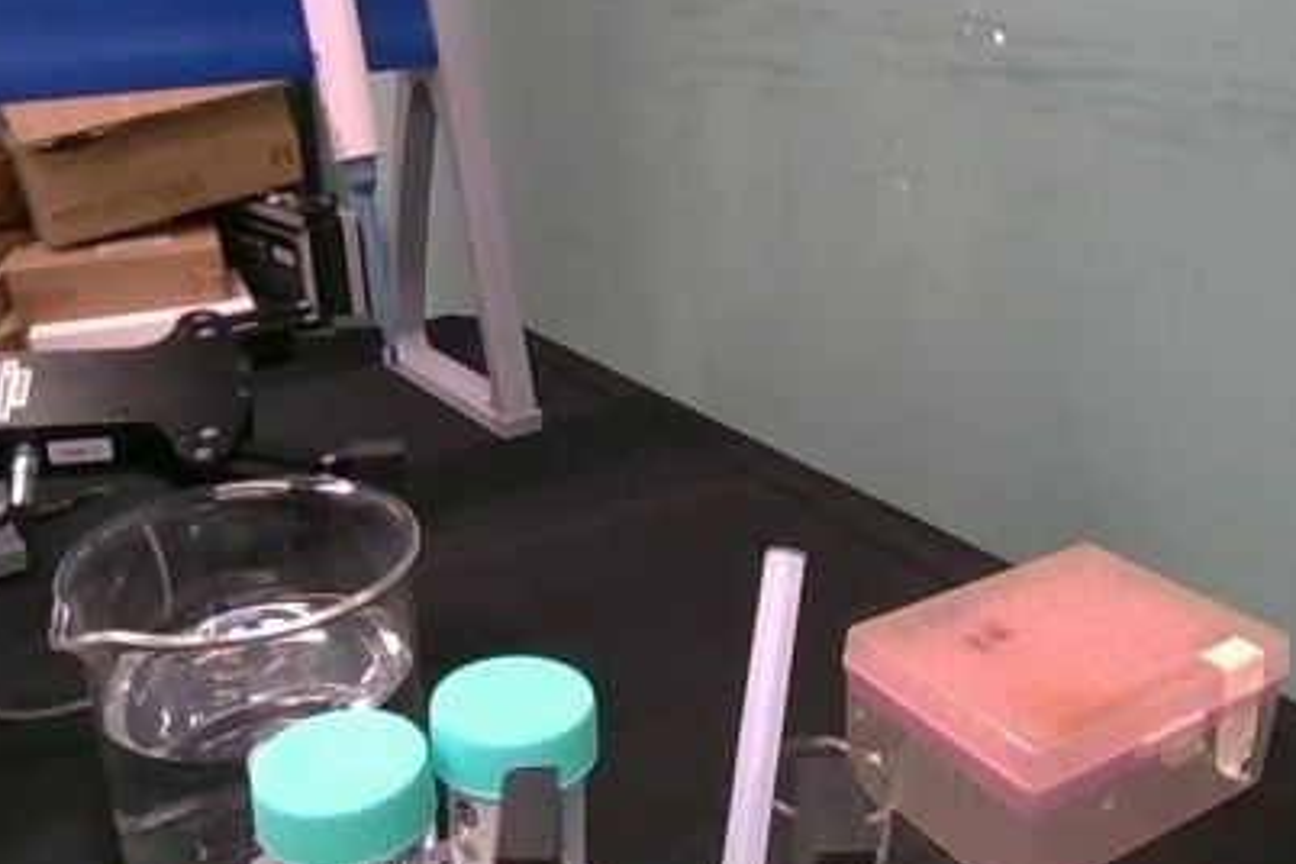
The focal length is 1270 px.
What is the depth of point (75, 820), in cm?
41.5
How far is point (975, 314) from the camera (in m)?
0.92
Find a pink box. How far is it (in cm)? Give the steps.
Location: (1062, 707)
Endpoints: (1005, 573), (1147, 840)
Size in pixels = sqrt((1147 - 1005)^2 + (840 - 573)^2) = 302 px
Actual size ≈ 9.4 cm
Distance from the camera = focal length * actual size / size in pixels = 1270 * 9.4 / 302 = 39.5 cm
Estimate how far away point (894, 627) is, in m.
0.41
